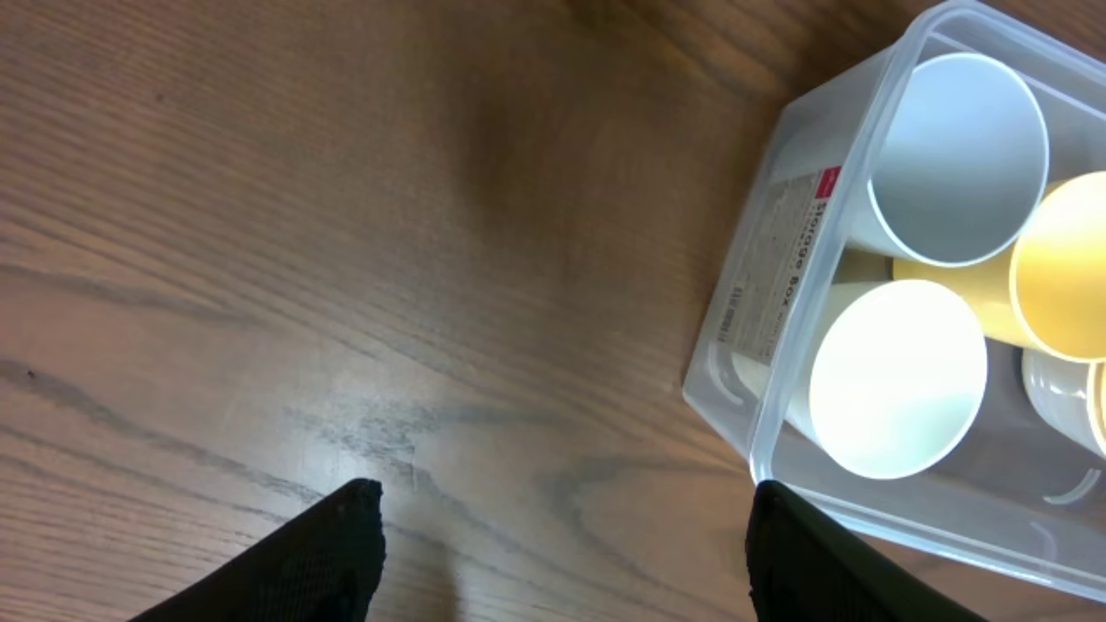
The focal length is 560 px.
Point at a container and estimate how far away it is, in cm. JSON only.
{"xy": [985, 484], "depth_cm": 33.3}
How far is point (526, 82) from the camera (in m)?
0.26
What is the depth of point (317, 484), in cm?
26.3
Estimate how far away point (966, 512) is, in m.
0.30
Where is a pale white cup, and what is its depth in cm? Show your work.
Position in the image: (892, 377)
Opposite edges: (859, 474), (928, 283)
Size in pixels = sqrt((928 - 859)**2 + (474 - 283)**2) = 203 px
Real size ~ 7.7 cm
Distance from the camera = focal length * real size / size in pixels = 560 * 7.7 / 203 = 21.2 cm
